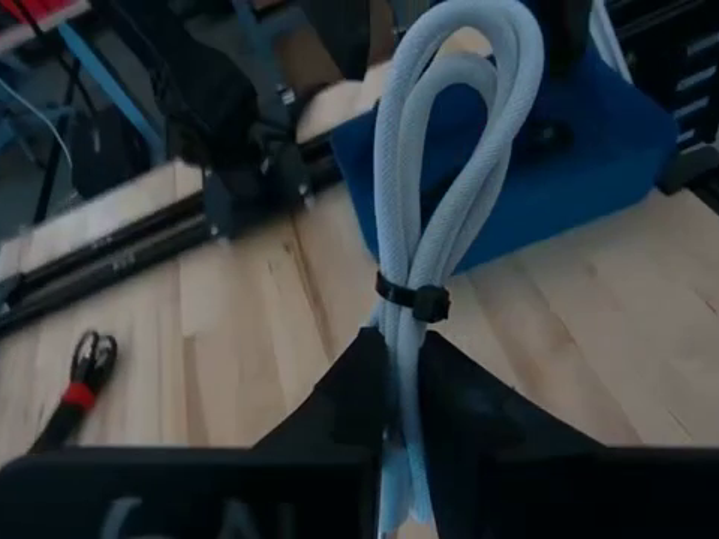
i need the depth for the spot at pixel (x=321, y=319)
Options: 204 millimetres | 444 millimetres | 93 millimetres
444 millimetres

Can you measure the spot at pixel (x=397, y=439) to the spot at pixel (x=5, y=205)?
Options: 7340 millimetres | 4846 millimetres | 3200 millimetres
3200 millimetres

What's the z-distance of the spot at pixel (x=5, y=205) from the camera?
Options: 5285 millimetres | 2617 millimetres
2617 millimetres

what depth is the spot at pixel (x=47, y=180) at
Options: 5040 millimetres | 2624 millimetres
2624 millimetres

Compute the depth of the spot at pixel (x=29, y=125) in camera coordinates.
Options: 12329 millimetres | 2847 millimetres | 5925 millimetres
2847 millimetres

